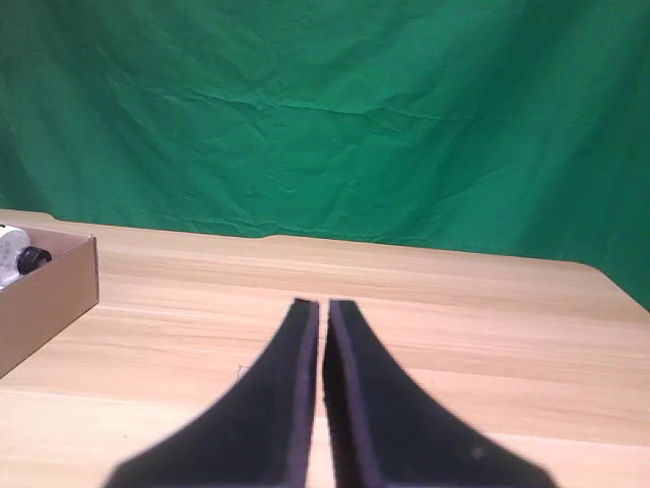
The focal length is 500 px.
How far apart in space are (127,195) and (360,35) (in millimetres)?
577

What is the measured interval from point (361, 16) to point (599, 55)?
43.9 cm

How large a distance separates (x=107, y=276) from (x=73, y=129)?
0.520 metres

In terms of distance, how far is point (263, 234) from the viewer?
1.072 metres

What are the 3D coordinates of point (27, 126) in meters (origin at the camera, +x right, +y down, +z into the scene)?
(-0.596, -0.200, 1.019)

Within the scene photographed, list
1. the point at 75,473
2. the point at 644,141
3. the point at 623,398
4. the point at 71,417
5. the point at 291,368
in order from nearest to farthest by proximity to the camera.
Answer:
the point at 291,368 < the point at 75,473 < the point at 71,417 < the point at 623,398 < the point at 644,141

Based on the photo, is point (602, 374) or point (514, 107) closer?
point (602, 374)

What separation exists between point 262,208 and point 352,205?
19.0 cm

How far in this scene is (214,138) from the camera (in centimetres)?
101.2

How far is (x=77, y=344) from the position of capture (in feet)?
1.613

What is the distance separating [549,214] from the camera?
3.330 ft

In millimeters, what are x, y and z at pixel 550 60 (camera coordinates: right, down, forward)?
(419, -304, 928)

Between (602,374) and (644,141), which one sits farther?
(644,141)

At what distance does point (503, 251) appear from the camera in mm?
1050

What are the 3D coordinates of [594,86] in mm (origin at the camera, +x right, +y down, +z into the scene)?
(502, -257, 933)

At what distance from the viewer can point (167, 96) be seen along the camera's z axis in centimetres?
99.0

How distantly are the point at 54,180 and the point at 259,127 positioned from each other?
45.0 cm

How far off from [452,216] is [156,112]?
0.633 m

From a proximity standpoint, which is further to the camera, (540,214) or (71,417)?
(540,214)

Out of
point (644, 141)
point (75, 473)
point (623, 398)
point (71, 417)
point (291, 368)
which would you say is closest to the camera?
point (291, 368)

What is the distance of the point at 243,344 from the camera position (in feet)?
1.689

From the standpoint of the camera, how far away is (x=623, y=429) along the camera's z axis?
445mm

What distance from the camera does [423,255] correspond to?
30.83 inches
